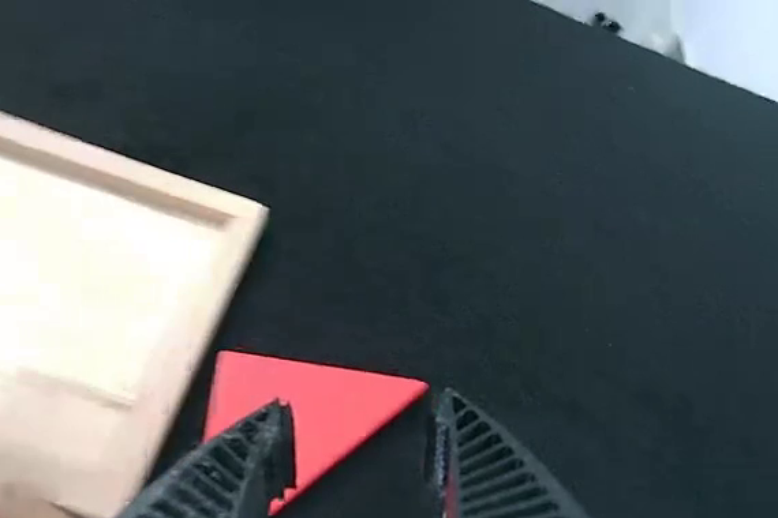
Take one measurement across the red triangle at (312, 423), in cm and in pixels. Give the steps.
Actual span ≈ 4.0 cm
Endpoints: (302, 493), (322, 365)
Span in the image = sqrt((322 - 302)^2 + (493 - 365)^2) = 130 px
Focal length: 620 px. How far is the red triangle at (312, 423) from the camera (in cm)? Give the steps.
Depth = focal length * actual span / span in the image = 620 * 4.0 / 130 = 19.1 cm
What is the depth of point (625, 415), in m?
0.224
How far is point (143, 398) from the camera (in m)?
0.181
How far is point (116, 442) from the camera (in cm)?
17.5
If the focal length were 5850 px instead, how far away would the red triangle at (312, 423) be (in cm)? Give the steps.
Depth = focal length * actual span / span in the image = 5850 * 4.0 / 130 = 180.0 cm
